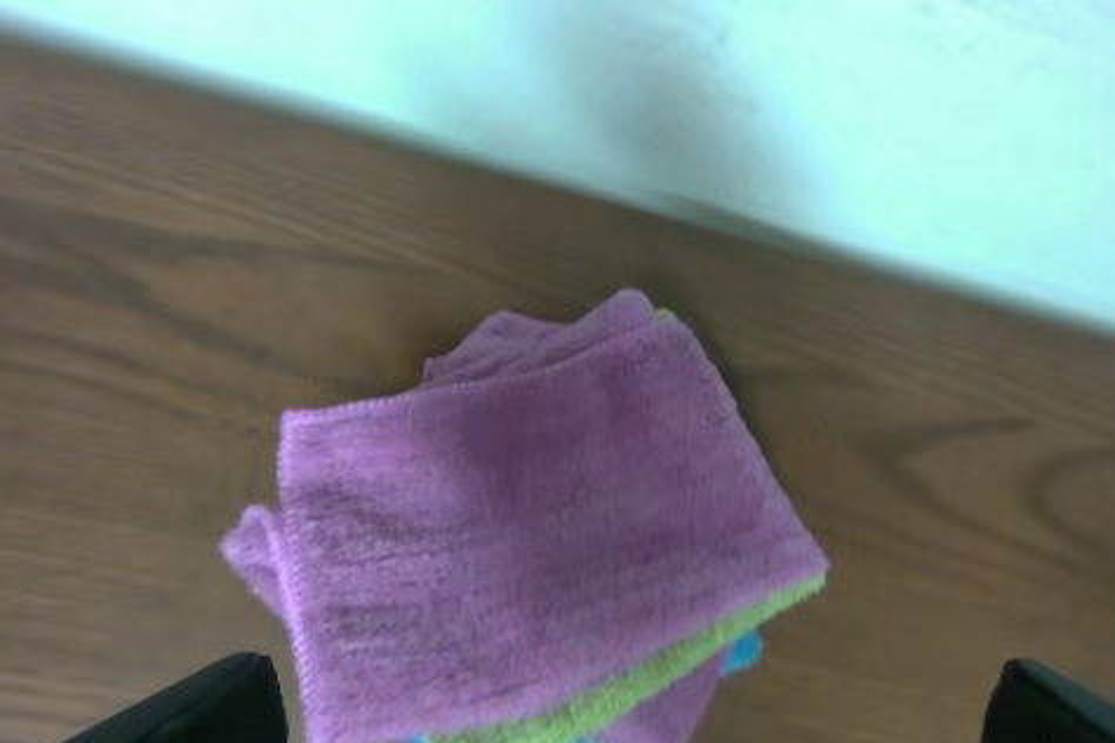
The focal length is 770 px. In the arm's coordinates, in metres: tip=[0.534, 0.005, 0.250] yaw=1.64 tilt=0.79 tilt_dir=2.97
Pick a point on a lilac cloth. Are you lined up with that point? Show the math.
Lilac cloth: pixel (530, 530)
Going straight down, the gripper lands at: (511, 675)
Offset right in the image ≈ 0.004 m
Offset up in the image ≈ 0.044 m
Image right, in the arm's axes = (cos(yaw), sin(yaw)) = (cos(1.64), sin(1.64)) = (-0.069, 0.998)
Image up, in the arm's axes = (-sin(yaw), cos(yaw)) = (-0.998, -0.069)
Move = offset right · image right + offset up · image up = 0.004 · (-0.069, 0.998) + 0.044 · (-0.998, -0.069) = (-0.044, 0.001) m
New position = tip + move = (0.534, 0.005) + (-0.044, 0.001) = (0.490, 0.006) m
Distance to move = √((-0.044)² + 0.001²) = 0.044 m
Lined up (within 0.02 m)? 0.044 ≥ 0.02, so no
